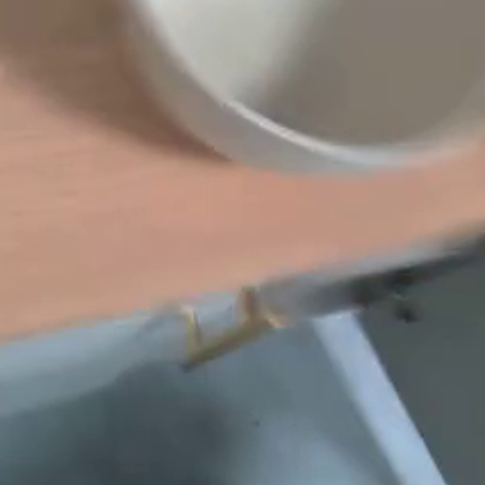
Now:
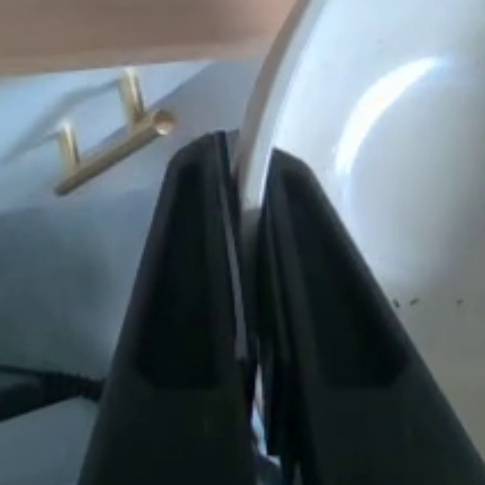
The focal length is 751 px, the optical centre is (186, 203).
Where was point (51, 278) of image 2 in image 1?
[176, 439]
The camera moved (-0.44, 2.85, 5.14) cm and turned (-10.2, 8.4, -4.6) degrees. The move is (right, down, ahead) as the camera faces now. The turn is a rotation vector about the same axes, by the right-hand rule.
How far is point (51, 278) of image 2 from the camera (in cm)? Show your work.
In image 1: (176, 439)
Lens distortion: small
Corrected for the turn = (176, 439) rotated by (10.2, -8.4, 4.6) degrees = (54, 295)
Shift in y = 295 - 278 = 17 px
Pixels from centre = 295 - 203 = 92 px
Depth = (focal length · move down - pixels from centre · move ahead) / shift = (751 · 2.85 - 92 · 5.14) / 17 = (2140.35 - 472.88) / 17 = 1667.47 / 17 = 98.1 cm
